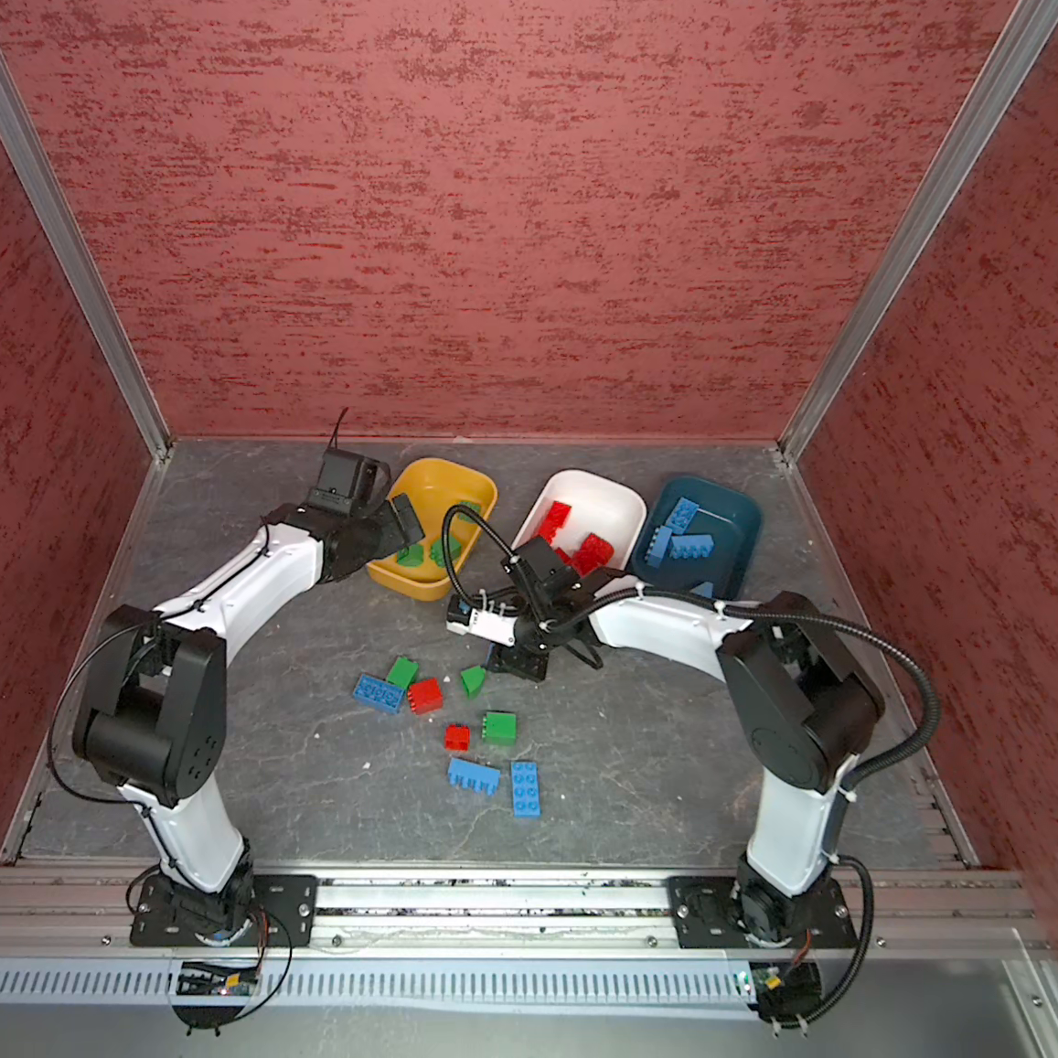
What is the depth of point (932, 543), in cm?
91.7
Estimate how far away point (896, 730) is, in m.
0.939
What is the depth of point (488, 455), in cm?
122.4
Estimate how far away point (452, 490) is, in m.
1.131
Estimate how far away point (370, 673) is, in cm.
93.8
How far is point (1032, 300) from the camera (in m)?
0.760
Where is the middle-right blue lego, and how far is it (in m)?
(685, 512), 1.111 m
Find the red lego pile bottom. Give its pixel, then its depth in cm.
(426, 697), 91.8 cm
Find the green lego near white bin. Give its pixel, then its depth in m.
(440, 549), 0.826 m
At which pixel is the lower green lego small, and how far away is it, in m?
(473, 680), 0.916 m
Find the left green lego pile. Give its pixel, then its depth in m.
(401, 670), 0.922 m
